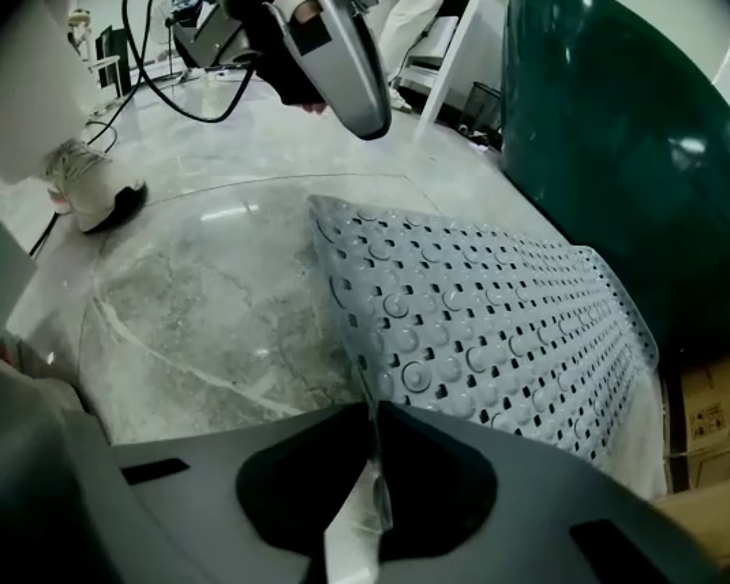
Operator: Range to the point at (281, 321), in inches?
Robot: 5.2 inches
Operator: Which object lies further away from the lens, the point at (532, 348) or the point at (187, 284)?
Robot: The point at (532, 348)
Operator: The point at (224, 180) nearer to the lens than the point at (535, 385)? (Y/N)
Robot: N
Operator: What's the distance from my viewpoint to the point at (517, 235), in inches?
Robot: 11.3 inches
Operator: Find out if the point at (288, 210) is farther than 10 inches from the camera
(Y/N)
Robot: N
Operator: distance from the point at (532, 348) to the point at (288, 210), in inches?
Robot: 10.9 inches
